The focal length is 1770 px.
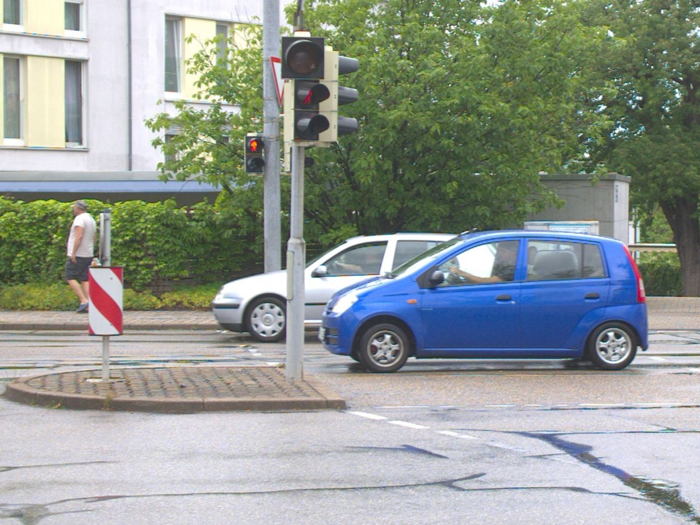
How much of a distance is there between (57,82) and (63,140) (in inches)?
56.0

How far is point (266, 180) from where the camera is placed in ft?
93.3

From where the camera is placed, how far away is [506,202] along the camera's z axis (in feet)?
93.5

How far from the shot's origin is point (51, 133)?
143 feet

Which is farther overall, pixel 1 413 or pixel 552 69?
pixel 552 69

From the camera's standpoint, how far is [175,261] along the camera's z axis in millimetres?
28930

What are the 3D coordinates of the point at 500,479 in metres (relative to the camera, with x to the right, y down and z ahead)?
(0.95, 1.36, 11.13)

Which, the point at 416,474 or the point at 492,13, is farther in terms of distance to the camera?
the point at 492,13

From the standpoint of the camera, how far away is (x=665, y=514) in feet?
32.2

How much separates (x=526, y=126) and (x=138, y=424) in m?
14.8

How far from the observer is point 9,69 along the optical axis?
42608 mm

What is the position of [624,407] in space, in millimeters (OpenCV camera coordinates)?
(2362, 1242, 15191)

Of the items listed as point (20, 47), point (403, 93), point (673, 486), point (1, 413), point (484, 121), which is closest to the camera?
point (673, 486)

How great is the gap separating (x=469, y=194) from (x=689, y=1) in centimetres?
2492

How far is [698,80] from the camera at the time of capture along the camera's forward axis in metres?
52.1

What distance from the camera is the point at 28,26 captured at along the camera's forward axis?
1711 inches

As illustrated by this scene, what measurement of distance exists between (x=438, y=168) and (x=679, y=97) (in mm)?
25463

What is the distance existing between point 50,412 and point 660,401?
526 centimetres

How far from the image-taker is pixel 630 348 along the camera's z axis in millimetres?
18261

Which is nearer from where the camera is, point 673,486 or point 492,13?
point 673,486

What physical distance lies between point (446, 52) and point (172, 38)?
20.0 metres

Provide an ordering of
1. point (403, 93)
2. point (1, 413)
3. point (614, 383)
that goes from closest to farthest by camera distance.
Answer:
point (1, 413), point (614, 383), point (403, 93)

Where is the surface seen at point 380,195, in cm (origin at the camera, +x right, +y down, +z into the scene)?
(51, -112, 2968)
